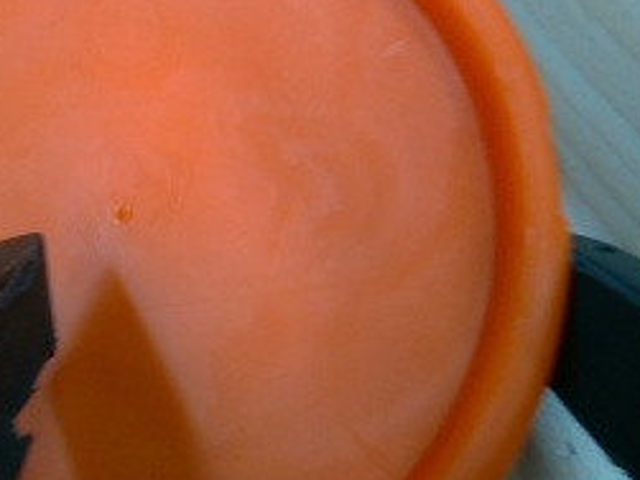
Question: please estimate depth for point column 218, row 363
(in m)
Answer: 0.086

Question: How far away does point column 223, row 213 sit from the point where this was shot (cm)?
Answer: 9.1

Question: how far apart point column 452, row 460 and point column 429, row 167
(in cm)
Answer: 4.4

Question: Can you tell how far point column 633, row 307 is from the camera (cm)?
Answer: 7.2

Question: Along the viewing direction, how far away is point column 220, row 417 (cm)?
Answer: 8.4

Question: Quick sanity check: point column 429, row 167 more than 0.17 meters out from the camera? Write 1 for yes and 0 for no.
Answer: 0

